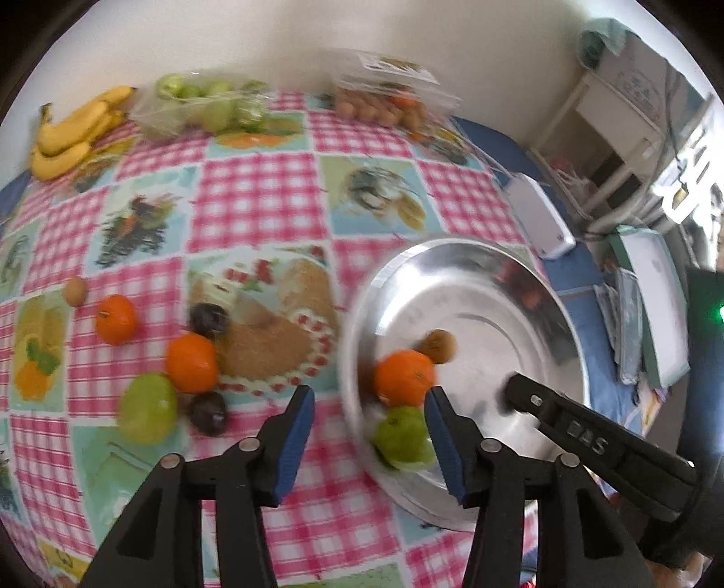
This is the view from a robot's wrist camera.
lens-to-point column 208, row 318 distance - 15.7 cm.
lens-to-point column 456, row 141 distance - 36.8 cm.
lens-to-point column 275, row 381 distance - 17.5 cm.
